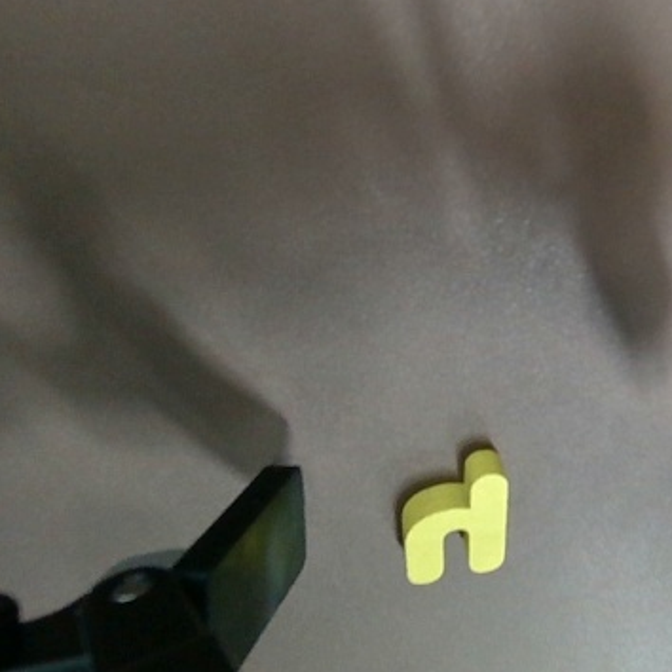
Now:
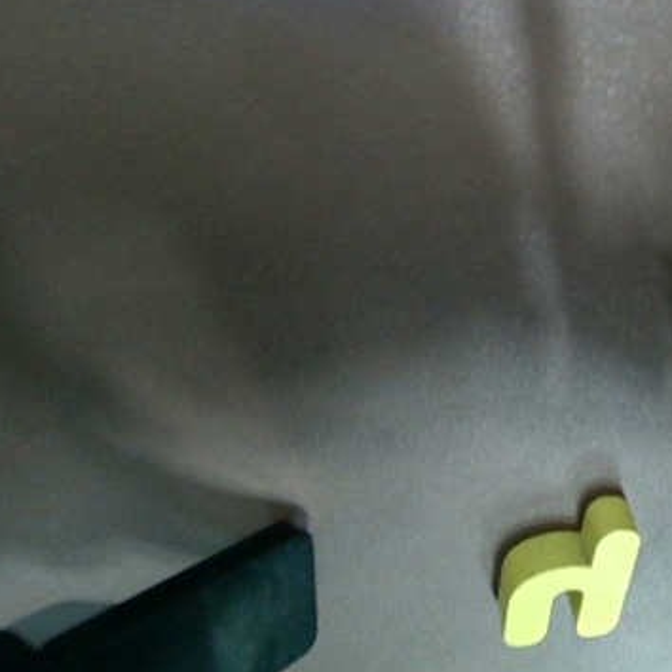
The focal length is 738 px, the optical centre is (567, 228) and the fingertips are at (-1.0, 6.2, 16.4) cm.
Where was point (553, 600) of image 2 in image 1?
[444, 539]
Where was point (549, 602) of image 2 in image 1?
[440, 541]
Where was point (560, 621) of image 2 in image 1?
[454, 559]
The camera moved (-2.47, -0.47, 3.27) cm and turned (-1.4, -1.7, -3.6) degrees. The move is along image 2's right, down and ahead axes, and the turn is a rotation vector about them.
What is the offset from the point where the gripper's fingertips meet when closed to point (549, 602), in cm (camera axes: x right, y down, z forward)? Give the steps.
In image 1: (440, 541)
Lens distortion: small
Without the rotation = (440, 541) rotated by (1.4, 1.7, 3.6) degrees = (445, 511)
Shift in x = 445 - 549 = -104 px
Pixels from centre = 445 - 567 = -122 px
Depth = (focal length · move right - pixels from centre · move ahead) / shift = (738 · (-2.47) - (-122) · 3.27) / (-104) = (-1822.86 - (-398.94)) / (-104) = -1423.92 / (-104) = 13.7 cm
Right of the camera = (x - centre x) · depth / focal length = (549 - 567) · 13.7 / 738 = -0.3 cm
Down from the camera = (y - centre y) · depth / focal length = (602 - 228) · 13.7 / 738 = 6.9 cm
From the fingertips = (right, down, depth) - fingertips = (-0.3, 6.9, 13.7) - (-1.0, 6.2, 16.4) = (0.7, 0.7, -2.7) cm
Between the fingers? maybe
